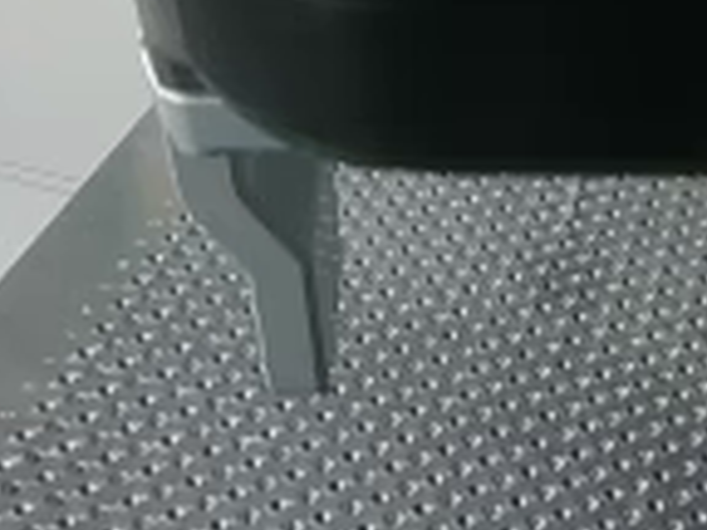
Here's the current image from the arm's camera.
- larger camera distance the surface at [90, 134] or the surface at [174, 257]: the surface at [90, 134]
- larger camera distance the surface at [66, 434] or the surface at [125, 90]: the surface at [125, 90]
- larger camera distance the surface at [12, 90] or the surface at [17, 517]: the surface at [12, 90]
